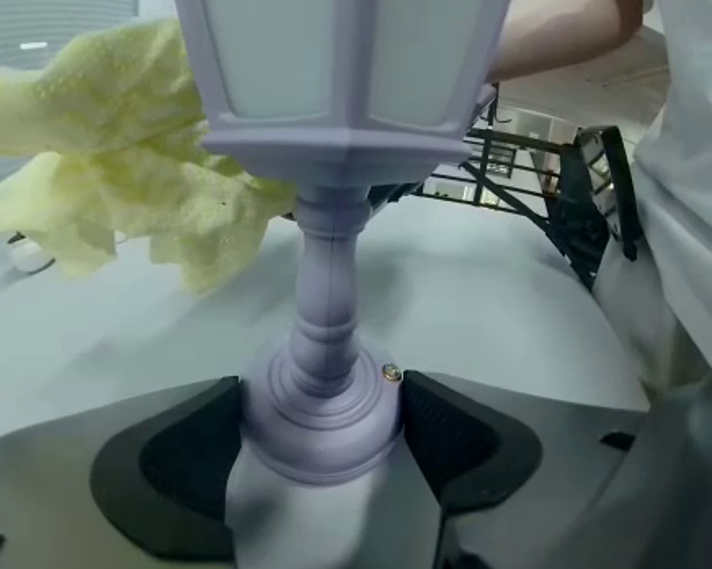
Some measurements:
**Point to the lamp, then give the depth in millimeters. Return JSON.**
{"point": [342, 30], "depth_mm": 25}

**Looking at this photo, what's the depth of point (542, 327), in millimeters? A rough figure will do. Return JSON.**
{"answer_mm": 174}

